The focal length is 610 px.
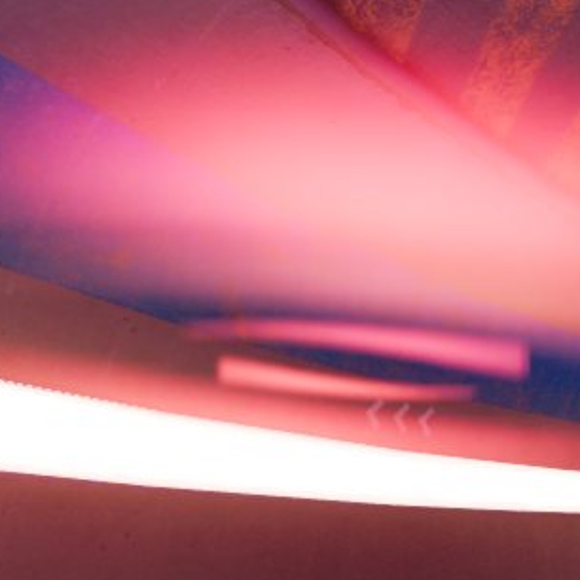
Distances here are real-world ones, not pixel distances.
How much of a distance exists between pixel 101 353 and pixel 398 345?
4.02 m

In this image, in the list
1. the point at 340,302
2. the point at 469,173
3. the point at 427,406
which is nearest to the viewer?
the point at 469,173

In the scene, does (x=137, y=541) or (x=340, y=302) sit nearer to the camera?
(x=137, y=541)

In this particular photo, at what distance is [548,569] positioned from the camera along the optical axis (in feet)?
30.8

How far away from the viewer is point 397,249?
7465mm

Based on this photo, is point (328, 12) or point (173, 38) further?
point (328, 12)

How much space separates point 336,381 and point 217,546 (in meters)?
2.50

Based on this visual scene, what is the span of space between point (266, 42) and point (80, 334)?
306cm

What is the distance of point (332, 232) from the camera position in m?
7.02

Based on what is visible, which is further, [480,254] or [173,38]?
[480,254]

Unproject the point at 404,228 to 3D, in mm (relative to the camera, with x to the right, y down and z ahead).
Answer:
(1398, -703, 7283)

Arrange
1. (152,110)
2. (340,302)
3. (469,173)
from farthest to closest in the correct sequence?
(340,302) → (469,173) → (152,110)

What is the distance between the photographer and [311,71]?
5755mm

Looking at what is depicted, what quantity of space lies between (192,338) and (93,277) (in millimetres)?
1202

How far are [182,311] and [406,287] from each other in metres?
3.00

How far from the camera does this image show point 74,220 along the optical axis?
18.8ft

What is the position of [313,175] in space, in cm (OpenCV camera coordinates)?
(28, -115, 647)

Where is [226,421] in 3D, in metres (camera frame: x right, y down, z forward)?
(-0.70, 1.53, 6.91)

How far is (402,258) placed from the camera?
760 cm

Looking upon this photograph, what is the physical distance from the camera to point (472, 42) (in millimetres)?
6474

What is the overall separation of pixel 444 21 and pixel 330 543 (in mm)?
5974

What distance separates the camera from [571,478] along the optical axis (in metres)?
11.0

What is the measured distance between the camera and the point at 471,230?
761cm
